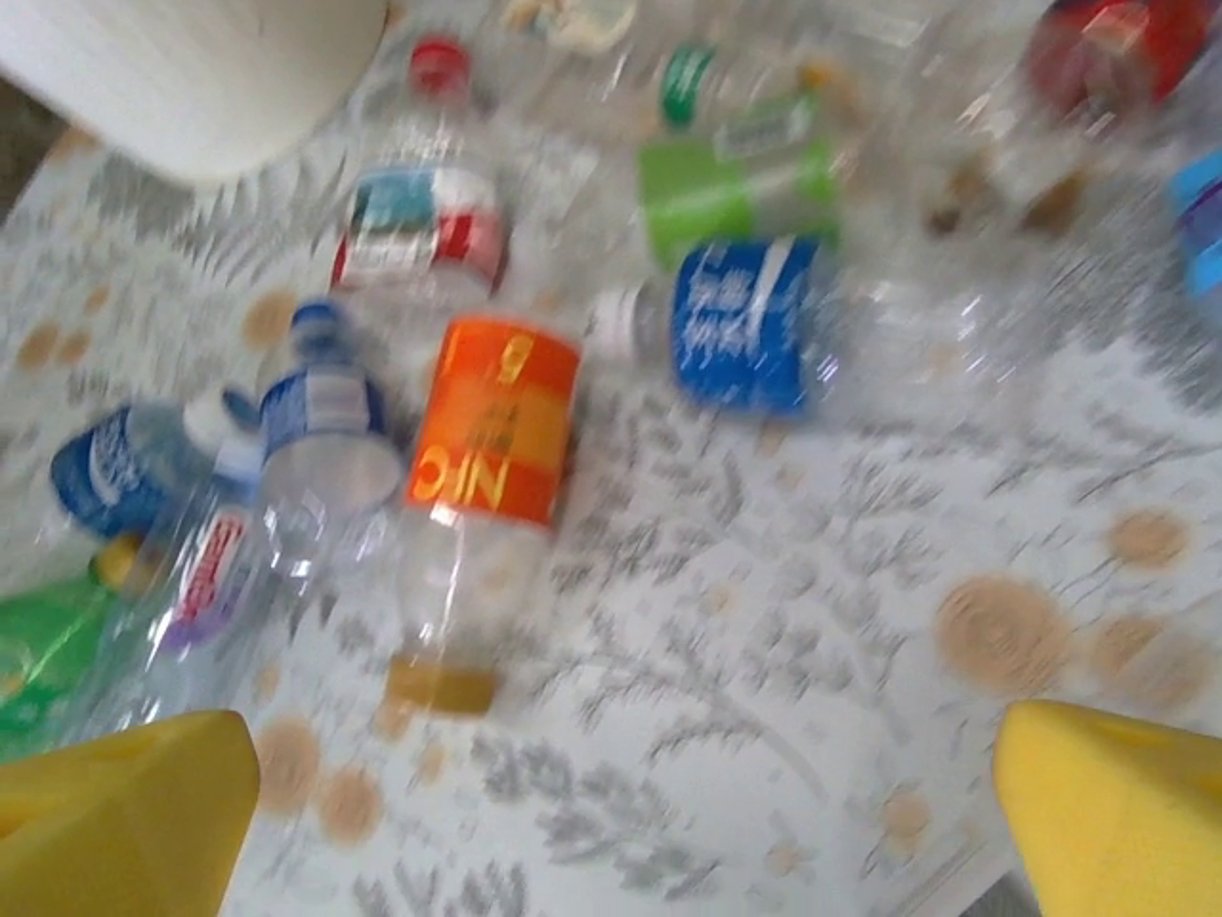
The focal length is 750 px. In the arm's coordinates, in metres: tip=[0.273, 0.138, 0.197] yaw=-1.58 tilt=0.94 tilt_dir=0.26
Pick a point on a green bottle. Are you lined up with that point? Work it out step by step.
Green bottle: pixel (52, 625)
Spot straight below the gripper: (815, 786)
Offset right in the image ≈ -0.323 m
Offset up in the image ≈ 0.074 m
Image right, in the arm's axes = (cos(yaw), sin(yaw)) = (cos(-1.58), sin(-1.58)) = (-0.009, -1.000)
Image up, in the arm's axes = (-sin(yaw), cos(yaw)) = (1.000, -0.009)
Move = offset right * image right + offset up * image up = -0.323 * (-0.009, -1.000) + 0.074 * (1.000, -0.009) = (0.077, 0.322) m
Target = tip + move = (0.273, 0.138) + (0.077, 0.322) = (0.350, 0.460) m
Length of the move = sqrt(0.077^2 + 0.322^2) = 0.331 m
Lined up (within 0.02 m)? 0.331 >= 0.02, so no
